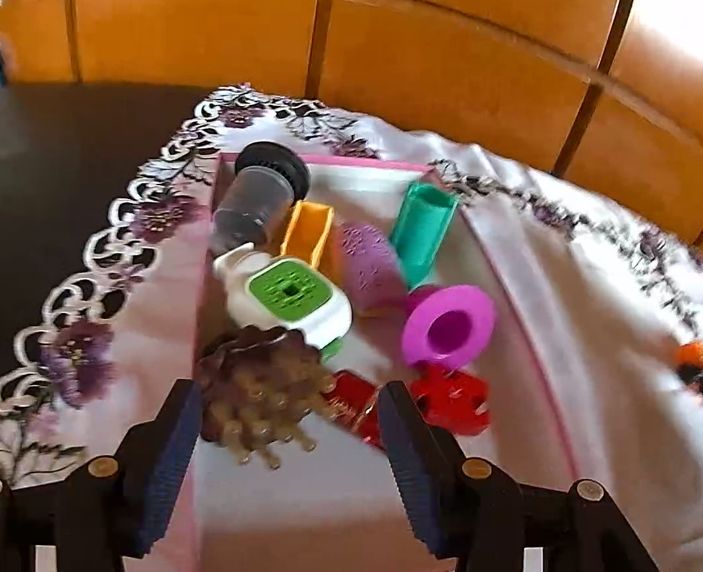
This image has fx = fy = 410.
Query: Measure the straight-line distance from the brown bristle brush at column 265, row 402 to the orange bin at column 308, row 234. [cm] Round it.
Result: The distance is about 13 centimetres.
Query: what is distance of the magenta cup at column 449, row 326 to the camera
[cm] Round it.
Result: The camera is 23 centimetres from the magenta cup at column 449, row 326.
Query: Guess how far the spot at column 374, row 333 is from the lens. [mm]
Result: Close to 243 millimetres.
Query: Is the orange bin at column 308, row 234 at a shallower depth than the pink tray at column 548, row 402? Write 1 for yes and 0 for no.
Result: 0
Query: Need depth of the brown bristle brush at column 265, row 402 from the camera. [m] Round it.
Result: It's about 0.15 metres away.
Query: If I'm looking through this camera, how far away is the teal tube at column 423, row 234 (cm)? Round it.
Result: 27 centimetres.
